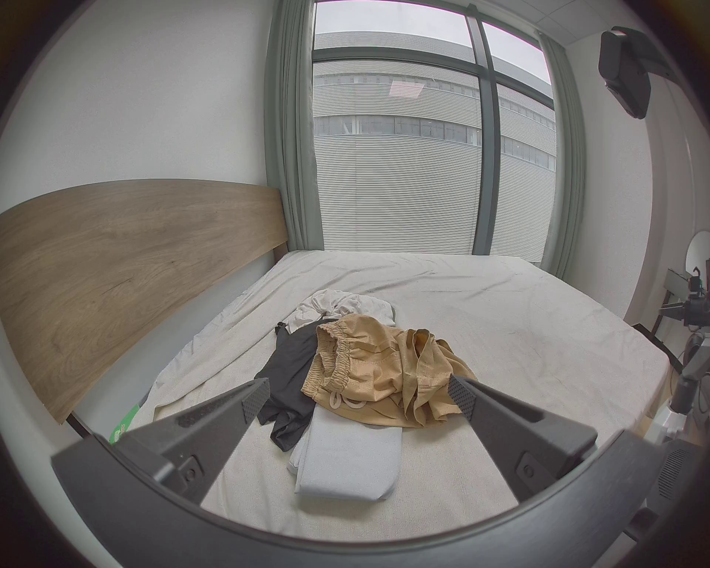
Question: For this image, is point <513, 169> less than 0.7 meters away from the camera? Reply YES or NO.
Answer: NO

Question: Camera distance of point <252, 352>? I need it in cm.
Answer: 46 centimeters

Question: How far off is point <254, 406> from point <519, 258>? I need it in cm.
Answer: 194 centimeters

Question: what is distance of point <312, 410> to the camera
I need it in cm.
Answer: 30 centimeters

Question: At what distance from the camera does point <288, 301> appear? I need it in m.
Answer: 0.71 meters

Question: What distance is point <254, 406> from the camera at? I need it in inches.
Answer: 3 inches

